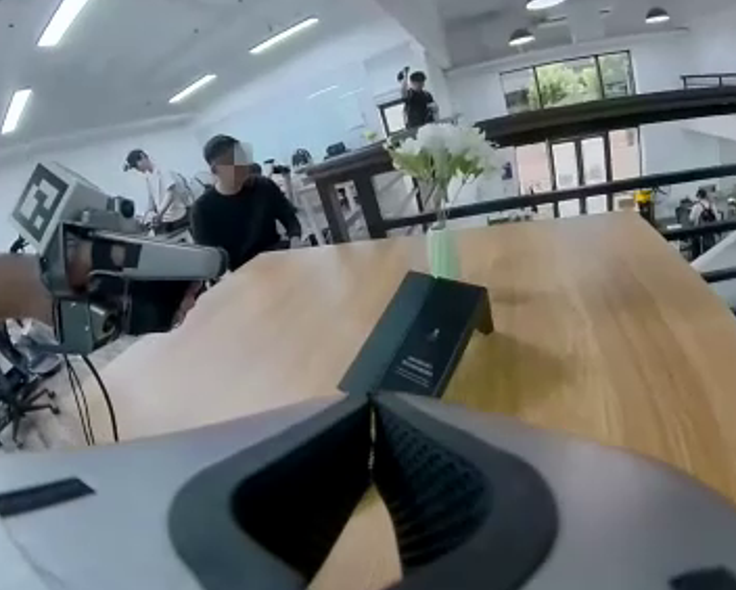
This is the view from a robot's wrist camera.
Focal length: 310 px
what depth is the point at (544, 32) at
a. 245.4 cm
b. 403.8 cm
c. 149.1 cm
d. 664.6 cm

b

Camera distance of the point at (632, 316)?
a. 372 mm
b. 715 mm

a

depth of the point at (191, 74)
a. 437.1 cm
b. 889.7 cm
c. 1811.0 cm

a

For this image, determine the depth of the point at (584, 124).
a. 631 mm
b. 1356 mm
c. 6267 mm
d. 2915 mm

a

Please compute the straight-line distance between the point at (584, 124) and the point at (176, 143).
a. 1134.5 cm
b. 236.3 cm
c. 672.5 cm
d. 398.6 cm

c

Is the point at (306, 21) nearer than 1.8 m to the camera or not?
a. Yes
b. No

b

